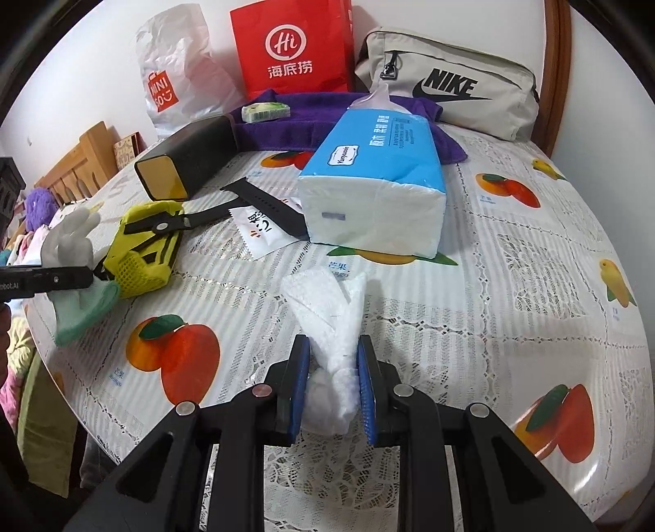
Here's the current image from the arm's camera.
the fruit-print tablecloth at (512, 262) z-depth: 15.5 centimeters
camera range to the grey Nike bag at (446, 86): 30.5 centimeters
Distance (the black squeegee at (262, 205), the fruit-print tablecloth at (512, 262)): 20.8 centimeters
the black squeegee at (262, 205) or the crumpled white tissue at (332, 323) nearer camera: the crumpled white tissue
camera distance pixel (199, 170) minus pixel (535, 233): 6.2 centimeters
